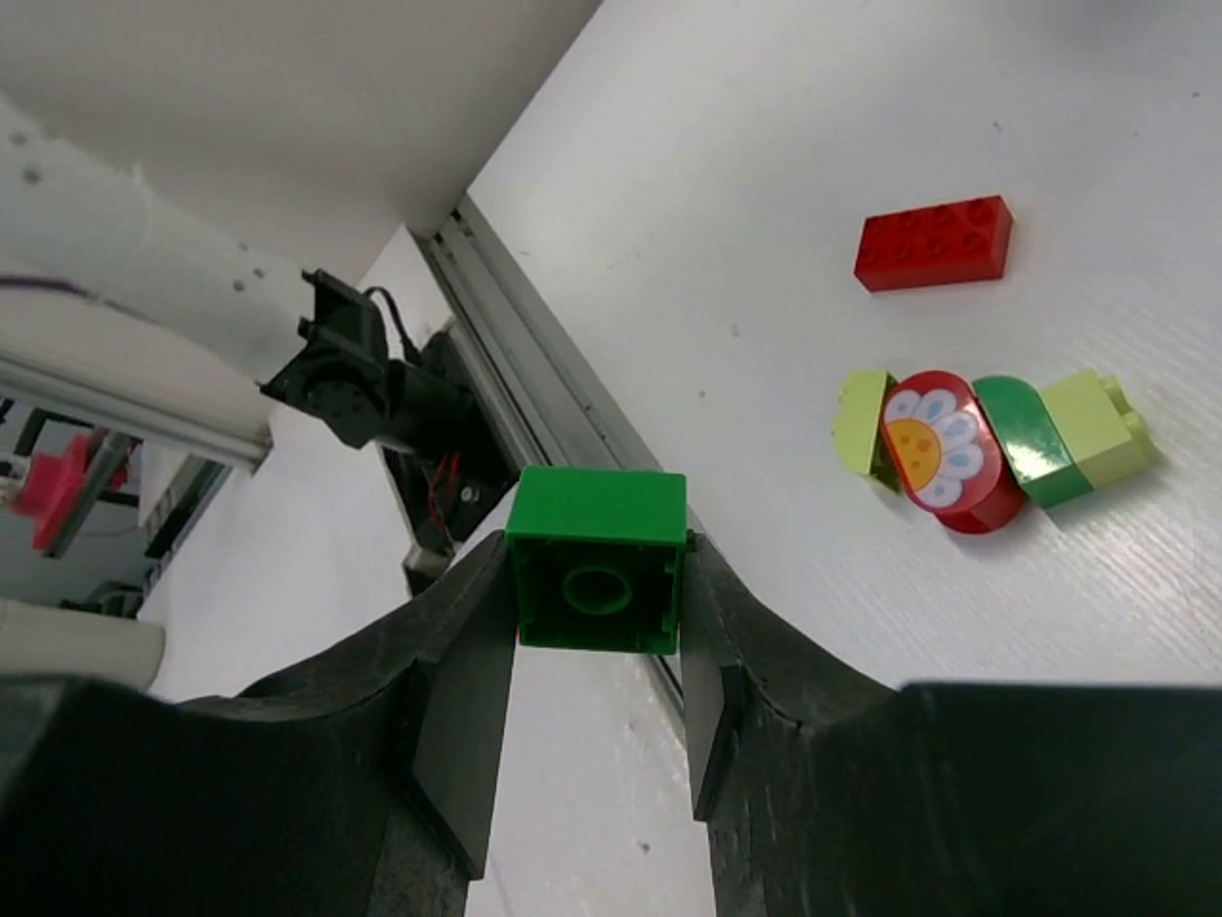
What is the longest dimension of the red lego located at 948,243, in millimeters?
65 mm

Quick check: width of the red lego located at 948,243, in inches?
1.3 in

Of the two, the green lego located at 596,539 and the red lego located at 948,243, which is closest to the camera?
the green lego

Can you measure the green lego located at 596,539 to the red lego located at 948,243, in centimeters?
27.0 cm

